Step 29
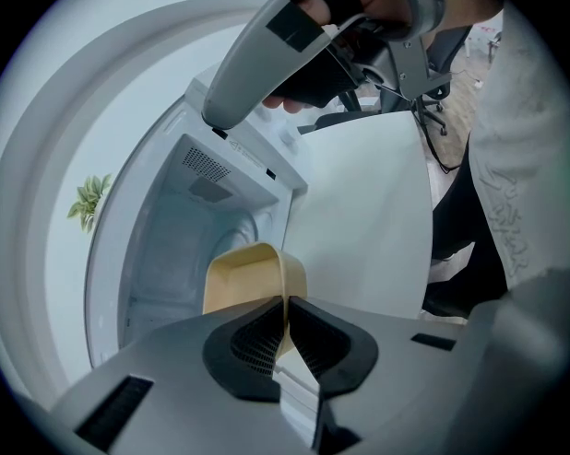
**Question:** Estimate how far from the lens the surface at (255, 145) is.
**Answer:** ~18.2 centimetres

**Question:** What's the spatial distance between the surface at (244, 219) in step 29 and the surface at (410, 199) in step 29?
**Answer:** ~29.8 centimetres

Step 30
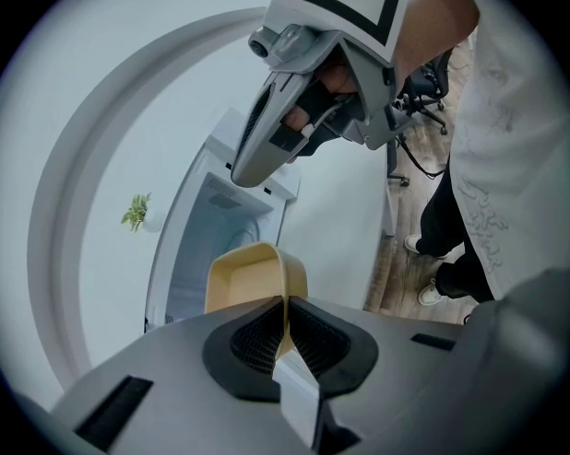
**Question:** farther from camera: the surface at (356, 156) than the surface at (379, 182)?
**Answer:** yes

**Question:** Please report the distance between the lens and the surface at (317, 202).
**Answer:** ~32.3 centimetres

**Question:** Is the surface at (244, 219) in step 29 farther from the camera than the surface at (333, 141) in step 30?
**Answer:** no

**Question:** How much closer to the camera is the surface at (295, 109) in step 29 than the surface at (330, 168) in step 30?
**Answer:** 23.7 centimetres

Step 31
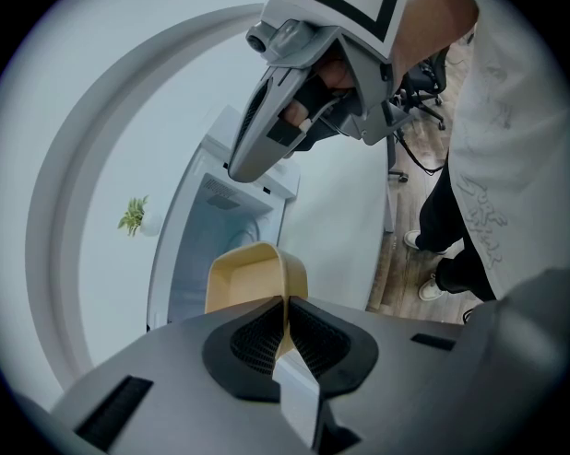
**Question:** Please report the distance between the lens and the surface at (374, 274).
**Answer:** ~20.1 centimetres

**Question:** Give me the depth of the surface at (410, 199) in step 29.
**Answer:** ~15.6 centimetres

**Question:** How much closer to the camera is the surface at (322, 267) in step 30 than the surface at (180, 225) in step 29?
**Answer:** 6.2 centimetres

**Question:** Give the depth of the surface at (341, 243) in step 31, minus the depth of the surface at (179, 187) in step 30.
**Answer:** 6.4 centimetres

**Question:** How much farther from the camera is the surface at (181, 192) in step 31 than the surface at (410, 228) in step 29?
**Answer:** 4.2 centimetres

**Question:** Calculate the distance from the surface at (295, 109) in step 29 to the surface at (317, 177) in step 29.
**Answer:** ~19.0 centimetres

